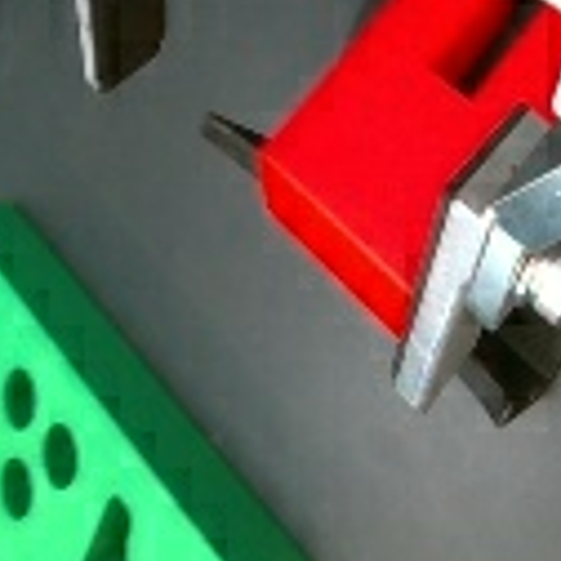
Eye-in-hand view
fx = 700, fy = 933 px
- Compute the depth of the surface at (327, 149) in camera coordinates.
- ~8.4 in.
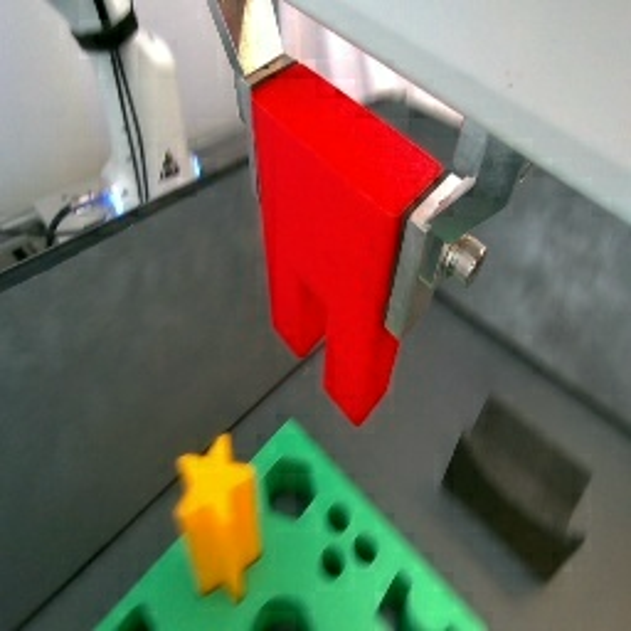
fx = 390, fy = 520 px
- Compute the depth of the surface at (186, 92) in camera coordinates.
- ~36.2 in.
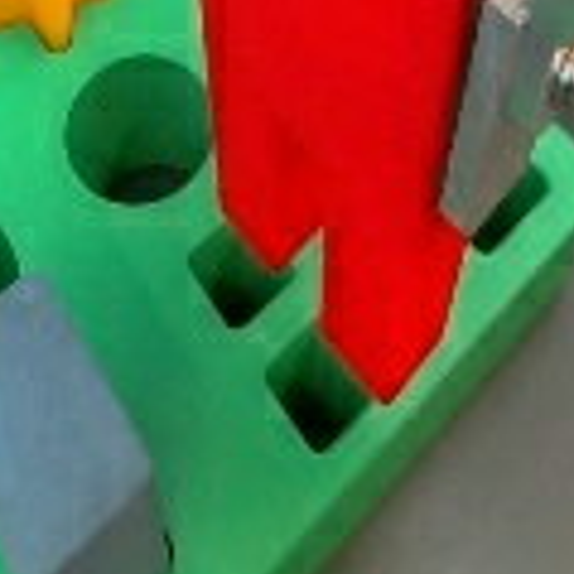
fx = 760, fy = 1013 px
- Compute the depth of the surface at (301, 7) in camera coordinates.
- ~5.2 in.
